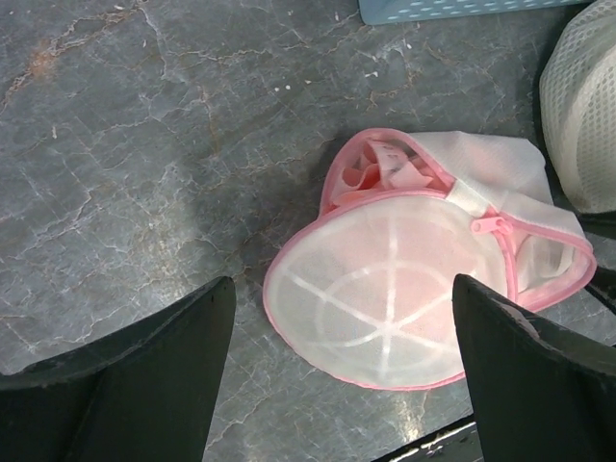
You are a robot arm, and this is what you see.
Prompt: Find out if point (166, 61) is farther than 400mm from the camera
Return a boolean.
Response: False

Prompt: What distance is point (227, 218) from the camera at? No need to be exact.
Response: 274mm

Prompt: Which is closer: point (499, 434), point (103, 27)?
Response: Point (499, 434)

